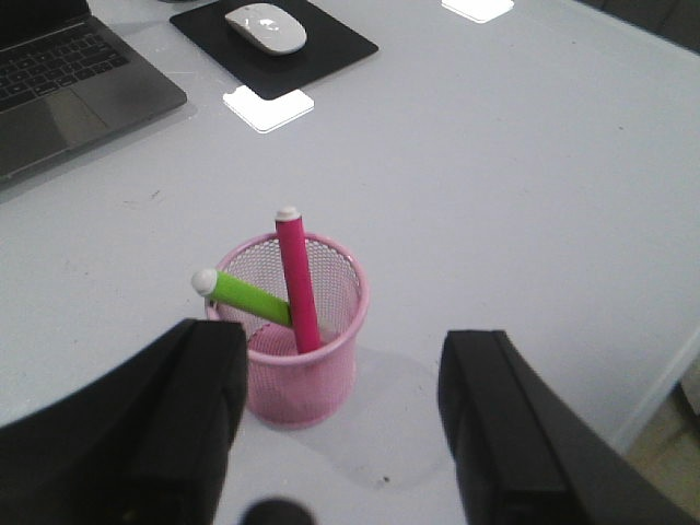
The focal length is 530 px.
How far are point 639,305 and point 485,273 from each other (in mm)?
118

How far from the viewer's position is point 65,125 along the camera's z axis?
0.499 metres

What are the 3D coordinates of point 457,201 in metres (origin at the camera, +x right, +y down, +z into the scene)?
(0.095, -0.032, 0.475)

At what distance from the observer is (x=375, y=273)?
423mm

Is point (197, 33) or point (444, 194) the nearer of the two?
point (444, 194)

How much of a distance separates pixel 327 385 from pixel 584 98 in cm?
44.2

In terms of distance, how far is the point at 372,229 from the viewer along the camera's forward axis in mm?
451

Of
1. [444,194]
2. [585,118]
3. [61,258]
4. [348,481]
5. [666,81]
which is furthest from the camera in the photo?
[666,81]

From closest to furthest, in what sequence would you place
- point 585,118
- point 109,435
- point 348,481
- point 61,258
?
point 109,435
point 348,481
point 61,258
point 585,118

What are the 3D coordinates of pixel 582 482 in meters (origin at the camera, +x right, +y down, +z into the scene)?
(0.031, 0.032, 0.071)

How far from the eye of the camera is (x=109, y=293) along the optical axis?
1.312 ft

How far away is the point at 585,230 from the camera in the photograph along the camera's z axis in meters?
0.461

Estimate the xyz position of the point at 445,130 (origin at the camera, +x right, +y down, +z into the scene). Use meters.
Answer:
(0.094, -0.107, 0.535)

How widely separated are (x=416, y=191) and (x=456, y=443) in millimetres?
391

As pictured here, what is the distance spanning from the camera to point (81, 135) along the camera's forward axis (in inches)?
19.35

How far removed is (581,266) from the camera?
436mm

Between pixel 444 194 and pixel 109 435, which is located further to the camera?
pixel 444 194

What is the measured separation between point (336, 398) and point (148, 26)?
50.8cm

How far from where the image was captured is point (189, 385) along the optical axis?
93 mm

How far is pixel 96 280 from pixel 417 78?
0.382 m

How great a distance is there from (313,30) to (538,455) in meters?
0.628

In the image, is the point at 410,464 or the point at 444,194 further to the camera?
the point at 444,194

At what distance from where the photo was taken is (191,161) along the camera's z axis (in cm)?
49.2
